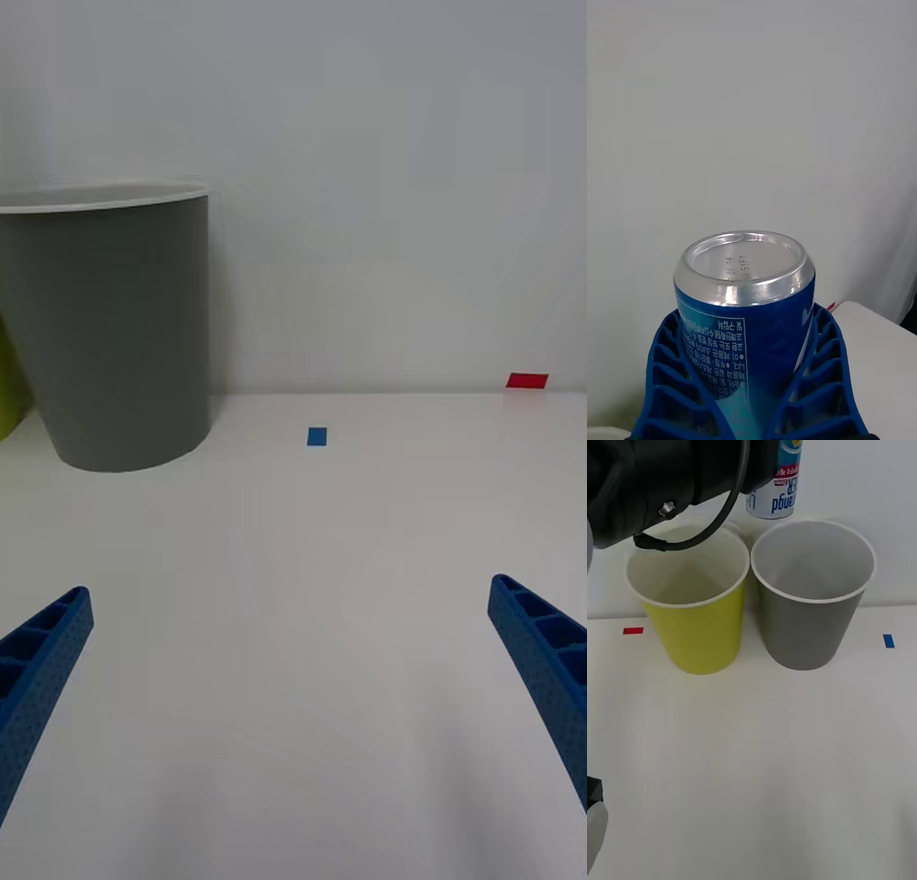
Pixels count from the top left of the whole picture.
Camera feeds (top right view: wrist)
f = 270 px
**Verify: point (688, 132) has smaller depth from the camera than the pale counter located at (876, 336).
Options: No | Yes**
Yes

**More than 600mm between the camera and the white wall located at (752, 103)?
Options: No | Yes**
No

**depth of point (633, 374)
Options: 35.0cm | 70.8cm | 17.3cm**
35.0cm

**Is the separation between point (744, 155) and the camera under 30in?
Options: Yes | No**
Yes

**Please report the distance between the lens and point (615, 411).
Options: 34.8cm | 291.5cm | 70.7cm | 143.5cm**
34.8cm

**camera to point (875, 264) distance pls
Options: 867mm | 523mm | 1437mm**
867mm

